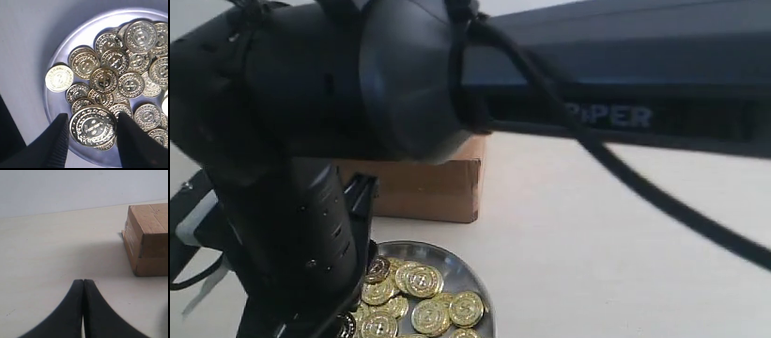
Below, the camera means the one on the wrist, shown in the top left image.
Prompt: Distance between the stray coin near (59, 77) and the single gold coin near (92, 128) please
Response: 4 inches

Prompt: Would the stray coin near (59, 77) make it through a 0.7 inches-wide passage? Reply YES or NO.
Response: NO

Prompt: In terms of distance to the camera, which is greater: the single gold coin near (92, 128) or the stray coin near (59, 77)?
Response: the stray coin

